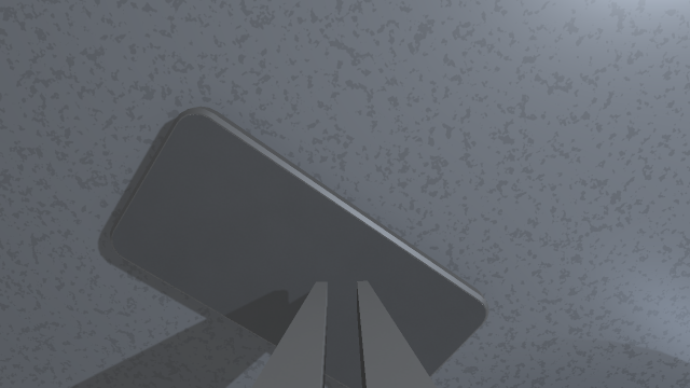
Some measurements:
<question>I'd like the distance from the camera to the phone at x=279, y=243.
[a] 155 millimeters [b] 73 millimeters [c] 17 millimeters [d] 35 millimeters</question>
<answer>[a] 155 millimeters</answer>
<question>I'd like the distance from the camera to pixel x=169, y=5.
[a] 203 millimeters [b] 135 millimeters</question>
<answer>[b] 135 millimeters</answer>
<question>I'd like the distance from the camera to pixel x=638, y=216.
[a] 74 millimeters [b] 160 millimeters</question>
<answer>[b] 160 millimeters</answer>
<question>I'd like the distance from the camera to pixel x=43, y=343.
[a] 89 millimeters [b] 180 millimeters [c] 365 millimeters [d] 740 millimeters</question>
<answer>[b] 180 millimeters</answer>
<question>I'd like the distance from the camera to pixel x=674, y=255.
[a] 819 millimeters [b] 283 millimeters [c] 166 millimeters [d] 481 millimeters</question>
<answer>[c] 166 millimeters</answer>
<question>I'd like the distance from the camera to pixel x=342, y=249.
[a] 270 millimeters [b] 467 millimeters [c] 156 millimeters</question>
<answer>[c] 156 millimeters</answer>
